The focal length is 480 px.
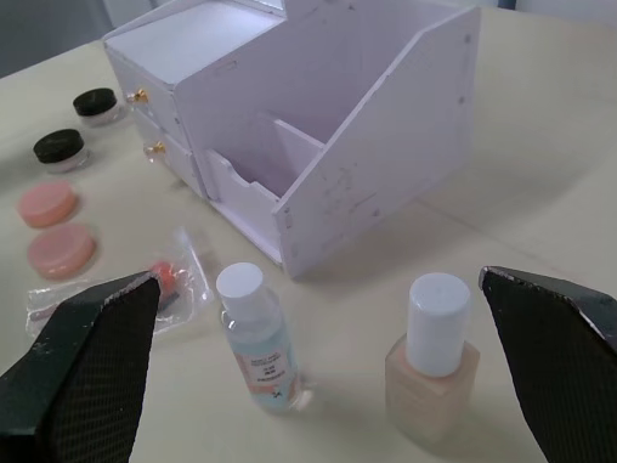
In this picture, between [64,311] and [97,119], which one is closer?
[64,311]

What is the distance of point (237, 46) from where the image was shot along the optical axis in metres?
0.356

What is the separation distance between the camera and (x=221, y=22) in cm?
41.1

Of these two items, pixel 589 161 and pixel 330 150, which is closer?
pixel 330 150

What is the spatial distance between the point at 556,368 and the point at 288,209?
0.239 meters

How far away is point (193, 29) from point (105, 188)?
181 mm

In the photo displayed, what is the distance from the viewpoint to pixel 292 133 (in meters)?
0.360

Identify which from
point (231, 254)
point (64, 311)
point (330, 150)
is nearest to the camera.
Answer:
point (64, 311)

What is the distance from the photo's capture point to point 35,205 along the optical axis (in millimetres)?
444

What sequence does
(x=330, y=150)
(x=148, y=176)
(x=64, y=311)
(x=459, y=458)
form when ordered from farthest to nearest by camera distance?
(x=148, y=176), (x=330, y=150), (x=459, y=458), (x=64, y=311)

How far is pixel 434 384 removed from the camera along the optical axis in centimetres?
20.9

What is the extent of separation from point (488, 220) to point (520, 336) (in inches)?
12.14

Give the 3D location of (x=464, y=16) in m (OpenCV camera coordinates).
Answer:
(0.104, -0.143, 0.327)

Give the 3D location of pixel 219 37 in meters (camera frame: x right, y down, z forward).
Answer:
(-0.073, -0.158, 0.388)

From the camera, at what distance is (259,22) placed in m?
0.391

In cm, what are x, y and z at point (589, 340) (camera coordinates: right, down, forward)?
(4.0, 1.6, 7.0)

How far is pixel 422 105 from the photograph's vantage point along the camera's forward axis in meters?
0.344

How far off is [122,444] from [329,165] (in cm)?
25.4

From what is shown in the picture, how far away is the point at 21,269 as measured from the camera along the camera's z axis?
398 mm

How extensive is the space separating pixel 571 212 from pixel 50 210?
449mm

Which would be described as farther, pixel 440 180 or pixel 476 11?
pixel 440 180

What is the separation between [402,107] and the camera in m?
0.330

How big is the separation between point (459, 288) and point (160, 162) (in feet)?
1.231
